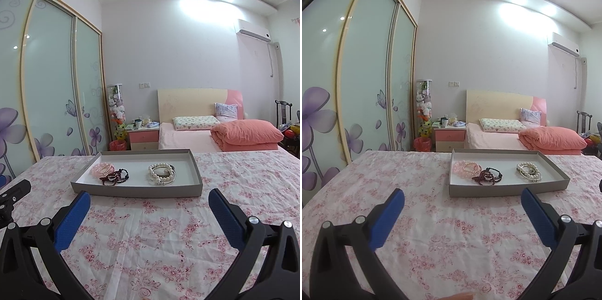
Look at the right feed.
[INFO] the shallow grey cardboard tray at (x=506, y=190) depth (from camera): 0.29 meters
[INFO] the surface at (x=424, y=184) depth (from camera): 0.35 meters
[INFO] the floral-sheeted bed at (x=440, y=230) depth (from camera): 0.22 meters
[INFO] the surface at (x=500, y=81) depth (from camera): 2.07 meters
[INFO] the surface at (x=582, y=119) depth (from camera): 1.75 meters
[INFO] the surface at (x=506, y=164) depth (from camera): 0.44 meters
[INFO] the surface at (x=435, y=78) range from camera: 2.09 meters
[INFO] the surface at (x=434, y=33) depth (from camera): 1.78 meters
